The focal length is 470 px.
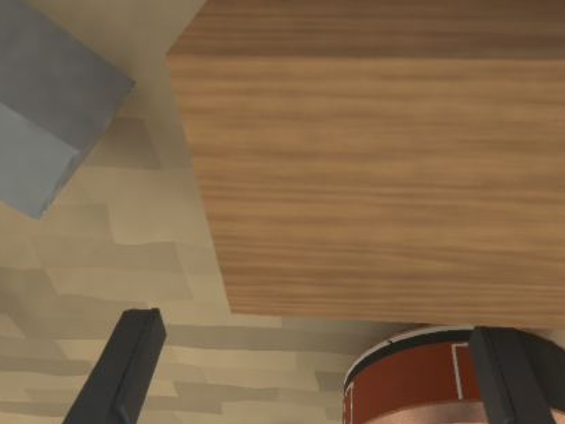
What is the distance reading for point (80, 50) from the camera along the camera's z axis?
10.3cm

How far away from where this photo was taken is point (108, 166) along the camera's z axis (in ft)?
0.42

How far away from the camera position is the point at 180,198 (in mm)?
130

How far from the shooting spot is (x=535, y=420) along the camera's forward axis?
87 mm

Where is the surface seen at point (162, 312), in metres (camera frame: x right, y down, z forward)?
(-0.041, 0.035, 0.167)

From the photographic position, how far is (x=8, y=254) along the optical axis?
0.513 feet

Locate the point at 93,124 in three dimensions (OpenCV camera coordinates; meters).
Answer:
(-0.035, -0.016, 0.094)

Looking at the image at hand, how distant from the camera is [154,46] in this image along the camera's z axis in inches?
4.08

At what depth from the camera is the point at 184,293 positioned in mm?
158

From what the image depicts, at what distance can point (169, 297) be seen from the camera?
16.0cm

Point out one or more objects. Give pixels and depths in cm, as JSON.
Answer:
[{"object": "block", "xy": [481, 151], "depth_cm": 7.2}, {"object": "can", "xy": [442, 421], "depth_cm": 12.5}]

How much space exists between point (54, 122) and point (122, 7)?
0.03 metres
